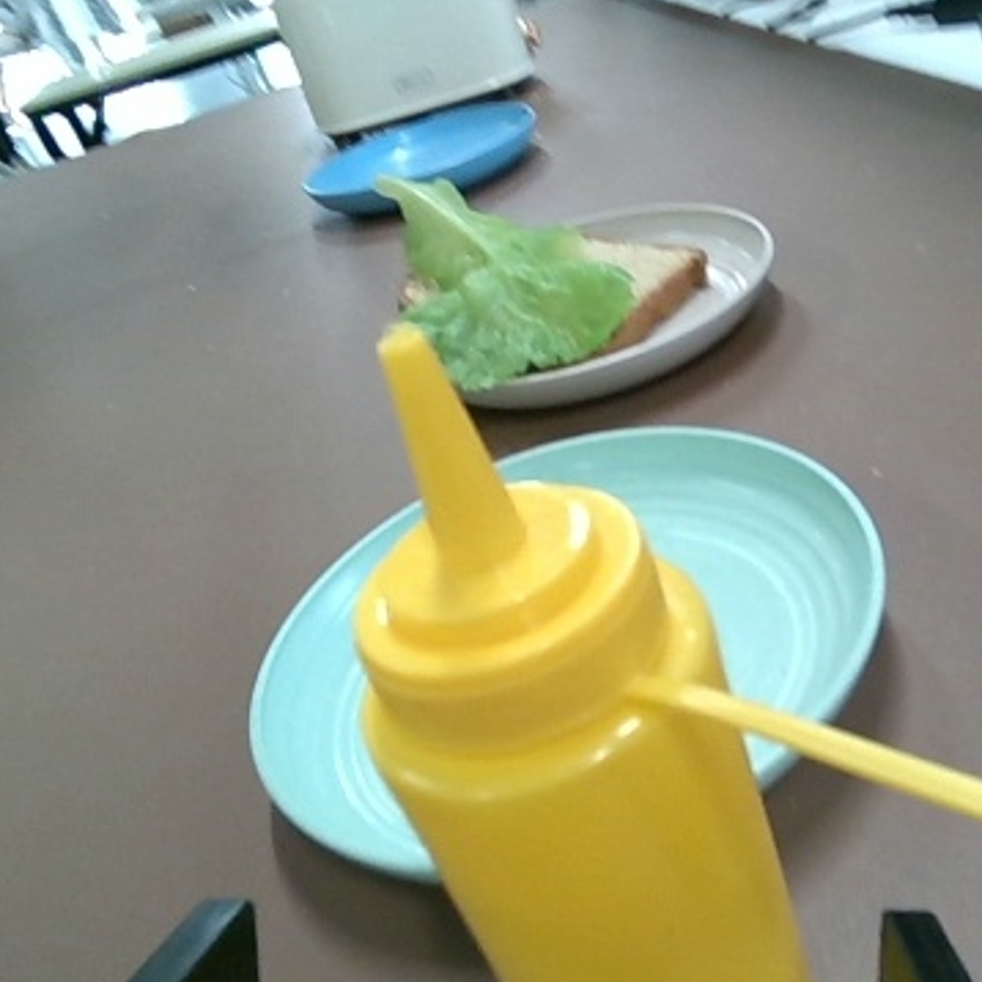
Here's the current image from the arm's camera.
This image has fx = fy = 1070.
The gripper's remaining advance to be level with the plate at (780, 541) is 194 mm.
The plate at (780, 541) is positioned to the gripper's right.
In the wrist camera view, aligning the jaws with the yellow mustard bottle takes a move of 4 mm right and 33 mm up.
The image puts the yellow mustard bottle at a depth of 121 mm.
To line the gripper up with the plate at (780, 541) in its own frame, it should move 56 mm right and 39 mm up.
